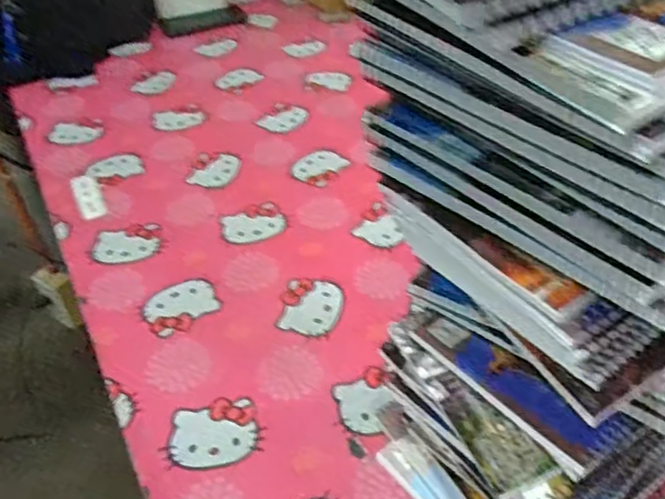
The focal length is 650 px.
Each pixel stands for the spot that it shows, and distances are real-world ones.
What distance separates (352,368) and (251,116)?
0.550m

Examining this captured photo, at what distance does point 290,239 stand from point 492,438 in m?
0.481

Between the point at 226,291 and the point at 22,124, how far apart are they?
536 mm

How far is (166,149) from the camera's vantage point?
1003 mm

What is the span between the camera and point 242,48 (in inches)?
48.92

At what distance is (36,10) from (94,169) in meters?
0.416

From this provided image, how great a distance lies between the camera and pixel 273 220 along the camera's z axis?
0.843 meters

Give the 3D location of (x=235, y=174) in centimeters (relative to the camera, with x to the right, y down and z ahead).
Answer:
(-13.4, -10.3, 94.1)

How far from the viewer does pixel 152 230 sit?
0.841 meters

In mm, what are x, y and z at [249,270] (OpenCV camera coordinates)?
(-96, 26, 786)

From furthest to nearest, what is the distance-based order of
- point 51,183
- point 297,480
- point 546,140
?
point 51,183 → point 297,480 → point 546,140

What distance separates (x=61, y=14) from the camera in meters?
1.250

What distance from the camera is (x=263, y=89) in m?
1.123

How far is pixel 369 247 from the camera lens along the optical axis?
0.775 m

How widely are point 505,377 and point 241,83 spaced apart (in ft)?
2.791

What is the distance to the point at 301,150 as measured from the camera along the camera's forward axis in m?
0.978

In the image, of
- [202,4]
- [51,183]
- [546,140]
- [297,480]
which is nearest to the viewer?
[546,140]

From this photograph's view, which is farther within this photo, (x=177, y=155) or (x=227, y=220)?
(x=177, y=155)

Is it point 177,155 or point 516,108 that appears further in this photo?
point 177,155

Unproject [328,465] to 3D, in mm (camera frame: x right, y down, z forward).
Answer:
(-3, 189, 563)

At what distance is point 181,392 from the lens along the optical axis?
656 millimetres

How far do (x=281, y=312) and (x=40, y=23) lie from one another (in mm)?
815

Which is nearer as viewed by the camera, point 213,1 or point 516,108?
point 516,108
